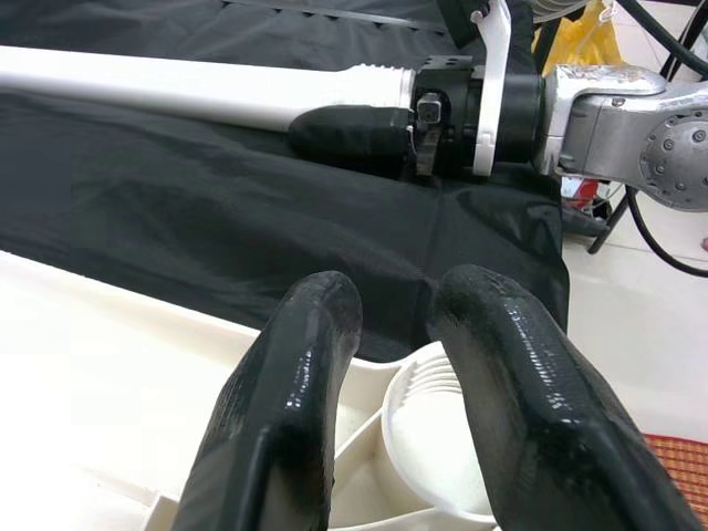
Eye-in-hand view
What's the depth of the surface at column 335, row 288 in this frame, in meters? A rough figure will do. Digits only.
0.09
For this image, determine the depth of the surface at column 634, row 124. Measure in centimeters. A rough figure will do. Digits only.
22
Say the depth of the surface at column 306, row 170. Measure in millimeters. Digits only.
269
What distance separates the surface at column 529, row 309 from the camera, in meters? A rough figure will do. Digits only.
0.07
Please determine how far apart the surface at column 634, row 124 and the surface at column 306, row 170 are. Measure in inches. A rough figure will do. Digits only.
7
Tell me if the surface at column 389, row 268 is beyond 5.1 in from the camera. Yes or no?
yes
